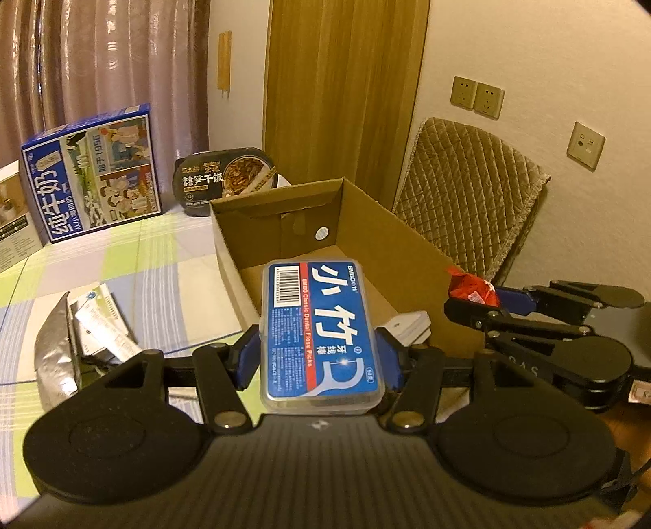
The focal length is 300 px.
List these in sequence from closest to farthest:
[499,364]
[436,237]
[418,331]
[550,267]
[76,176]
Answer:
[499,364] < [418,331] < [76,176] < [550,267] < [436,237]

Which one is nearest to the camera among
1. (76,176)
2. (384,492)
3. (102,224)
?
(384,492)

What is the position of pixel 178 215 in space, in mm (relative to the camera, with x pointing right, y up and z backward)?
(-297, 92, -584)

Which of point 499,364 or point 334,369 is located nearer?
point 499,364

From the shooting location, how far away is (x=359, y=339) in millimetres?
132

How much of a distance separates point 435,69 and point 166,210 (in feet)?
2.791

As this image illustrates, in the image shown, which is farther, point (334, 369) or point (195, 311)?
point (195, 311)

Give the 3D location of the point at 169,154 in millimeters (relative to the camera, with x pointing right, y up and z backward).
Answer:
(-749, 515, -1307)

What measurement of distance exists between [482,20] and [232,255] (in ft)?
2.849

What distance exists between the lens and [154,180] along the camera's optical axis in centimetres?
52.7

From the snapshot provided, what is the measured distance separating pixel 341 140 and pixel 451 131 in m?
0.317

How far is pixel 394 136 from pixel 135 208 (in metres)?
0.785

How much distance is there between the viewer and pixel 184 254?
0.490 meters

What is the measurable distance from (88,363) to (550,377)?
0.427m

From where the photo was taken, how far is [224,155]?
547 millimetres

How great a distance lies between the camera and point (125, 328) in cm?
32.5

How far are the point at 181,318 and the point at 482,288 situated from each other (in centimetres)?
36.6

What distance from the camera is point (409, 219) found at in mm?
933

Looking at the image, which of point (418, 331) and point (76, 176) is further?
point (76, 176)

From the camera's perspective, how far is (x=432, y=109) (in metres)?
0.823

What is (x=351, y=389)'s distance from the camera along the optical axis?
0.379 ft

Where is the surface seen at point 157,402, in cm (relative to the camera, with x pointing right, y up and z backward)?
(-3.9, -3.4, -5.9)

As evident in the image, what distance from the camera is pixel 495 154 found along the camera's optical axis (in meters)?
0.640
